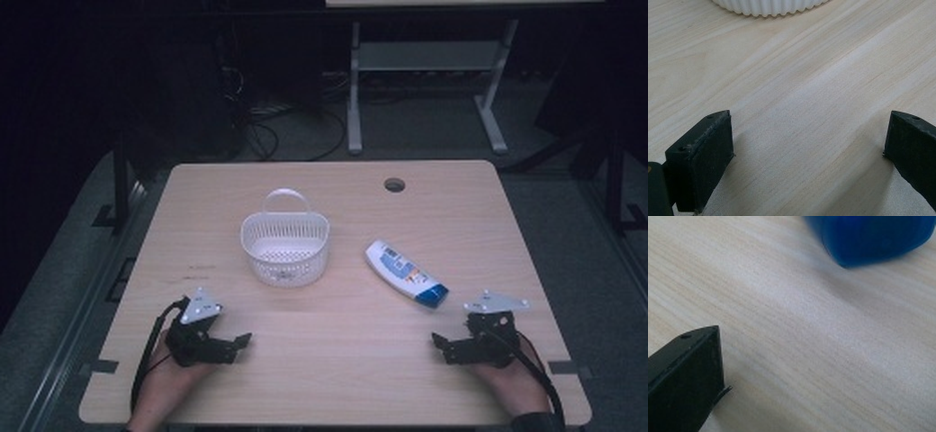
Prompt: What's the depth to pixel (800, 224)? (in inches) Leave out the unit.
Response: 5.2

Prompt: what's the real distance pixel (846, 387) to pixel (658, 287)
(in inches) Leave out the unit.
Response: 3.4

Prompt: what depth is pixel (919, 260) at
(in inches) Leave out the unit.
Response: 4.6

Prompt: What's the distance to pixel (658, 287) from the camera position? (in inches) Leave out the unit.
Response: 4.8

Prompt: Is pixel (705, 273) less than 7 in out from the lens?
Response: yes

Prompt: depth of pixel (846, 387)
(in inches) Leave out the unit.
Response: 3.8

